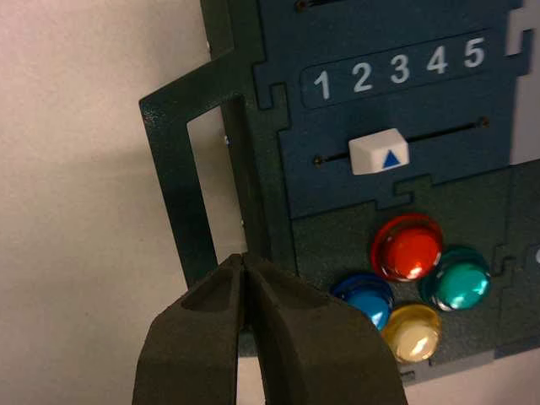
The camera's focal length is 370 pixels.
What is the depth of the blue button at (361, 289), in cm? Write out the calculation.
True span ≈ 2.5 cm
Endpoints: (346, 278), (391, 312)
Span in the image = sqrt((391 - 346)^2 + (312 - 278)^2) = 56 px
Depth = focal length * true span / span in the image = 370 * 2.5 / 56 = 16.5 cm
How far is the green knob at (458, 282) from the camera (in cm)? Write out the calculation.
True span ≈ 3.0 cm
Endpoints: (438, 306), (480, 256)
Span in the image = sqrt((480 - 438)^2 + (306 - 256)^2) = 65 px
Depth = focal length * true span / span in the image = 370 * 3.0 / 65 = 17.1 cm
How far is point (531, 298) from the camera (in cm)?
18.0
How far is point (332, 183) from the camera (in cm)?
14.1
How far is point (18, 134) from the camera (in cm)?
16.8
